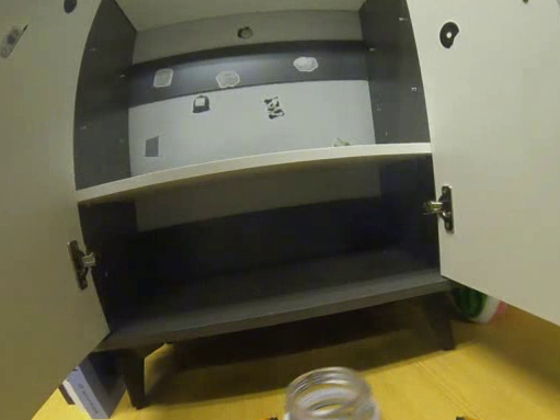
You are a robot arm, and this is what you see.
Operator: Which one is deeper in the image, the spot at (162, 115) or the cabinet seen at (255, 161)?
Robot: the spot at (162, 115)
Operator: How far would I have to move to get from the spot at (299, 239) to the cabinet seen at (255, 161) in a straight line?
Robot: 30.4 cm
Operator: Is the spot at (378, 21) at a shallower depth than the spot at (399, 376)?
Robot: no
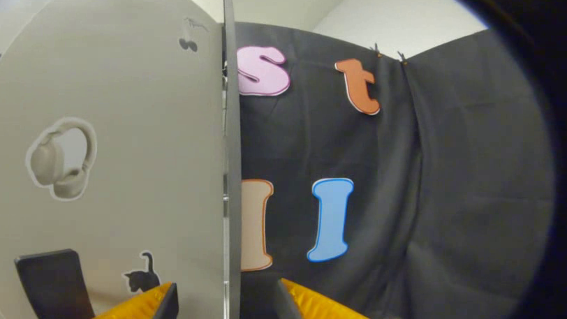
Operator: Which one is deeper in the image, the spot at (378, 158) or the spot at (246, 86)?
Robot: the spot at (378, 158)
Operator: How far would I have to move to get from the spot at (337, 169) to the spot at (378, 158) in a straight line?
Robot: 19.7 cm
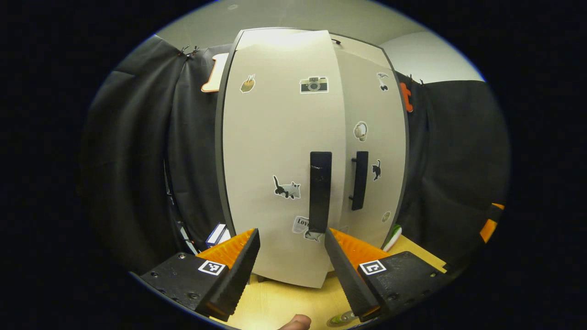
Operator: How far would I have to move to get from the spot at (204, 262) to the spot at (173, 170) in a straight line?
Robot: 74.0 cm
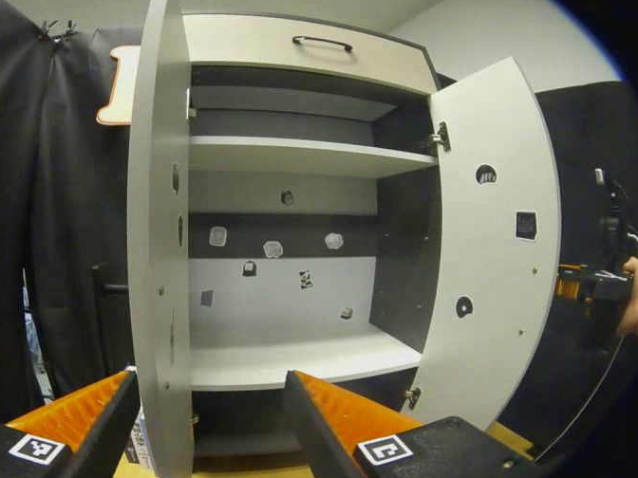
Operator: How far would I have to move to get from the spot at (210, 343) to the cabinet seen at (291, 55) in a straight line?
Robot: 66.9 cm
